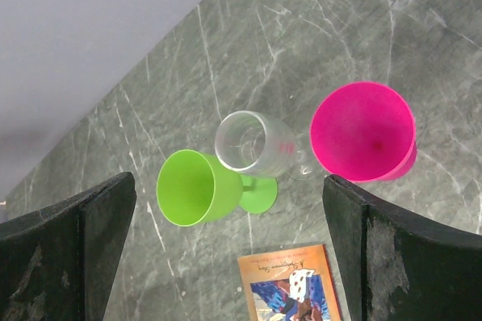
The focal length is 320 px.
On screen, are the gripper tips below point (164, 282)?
No.
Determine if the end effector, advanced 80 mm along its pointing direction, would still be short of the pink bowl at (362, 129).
Yes.
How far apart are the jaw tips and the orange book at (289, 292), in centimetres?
The orange book at (289, 292) is 34.5 cm away.
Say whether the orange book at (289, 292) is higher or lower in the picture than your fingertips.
The orange book at (289, 292) is lower in the picture.
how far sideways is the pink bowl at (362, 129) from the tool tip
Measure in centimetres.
Something like 12.9 cm right.
